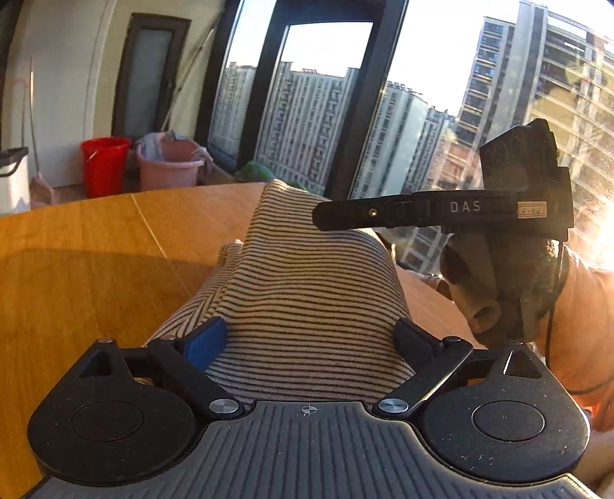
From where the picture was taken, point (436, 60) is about 72.2 cm away.
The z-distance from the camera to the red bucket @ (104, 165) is 127.5 cm.
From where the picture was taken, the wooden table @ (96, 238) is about 27.7 cm away.
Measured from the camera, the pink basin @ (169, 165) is 131.7 cm away.
